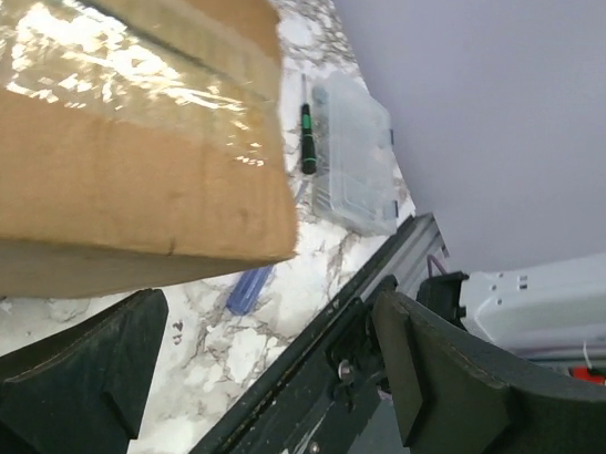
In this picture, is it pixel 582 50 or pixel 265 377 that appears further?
pixel 582 50

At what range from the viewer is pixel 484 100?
0.684 meters

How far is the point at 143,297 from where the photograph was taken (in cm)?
13.1

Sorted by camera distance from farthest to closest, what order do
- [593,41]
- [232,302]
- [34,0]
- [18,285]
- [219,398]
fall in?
[593,41], [232,302], [219,398], [18,285], [34,0]

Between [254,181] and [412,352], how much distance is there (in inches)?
3.81

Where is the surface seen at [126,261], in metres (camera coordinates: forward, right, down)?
(0.155, -0.064, 0.013)

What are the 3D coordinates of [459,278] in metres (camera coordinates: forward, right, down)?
(0.523, 0.187, 0.062)

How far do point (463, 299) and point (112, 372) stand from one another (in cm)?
45.5

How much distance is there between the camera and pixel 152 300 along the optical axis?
13.5cm

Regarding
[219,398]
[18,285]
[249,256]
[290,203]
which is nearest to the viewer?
[249,256]

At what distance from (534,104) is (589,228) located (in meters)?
0.210

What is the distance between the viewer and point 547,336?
44.1cm

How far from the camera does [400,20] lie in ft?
2.293

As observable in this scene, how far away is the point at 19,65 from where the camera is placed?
116 millimetres

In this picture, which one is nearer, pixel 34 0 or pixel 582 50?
pixel 34 0

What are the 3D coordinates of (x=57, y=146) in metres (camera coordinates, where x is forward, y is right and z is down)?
(0.123, -0.071, -0.023)

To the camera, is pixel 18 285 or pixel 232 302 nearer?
pixel 18 285

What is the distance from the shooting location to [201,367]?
37.7 cm

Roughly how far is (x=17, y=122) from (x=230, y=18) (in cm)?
10.0

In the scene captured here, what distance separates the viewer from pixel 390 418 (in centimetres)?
57.4

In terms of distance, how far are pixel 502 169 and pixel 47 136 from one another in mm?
712

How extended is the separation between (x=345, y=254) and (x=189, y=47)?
1.472 feet

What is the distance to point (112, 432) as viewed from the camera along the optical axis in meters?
0.103
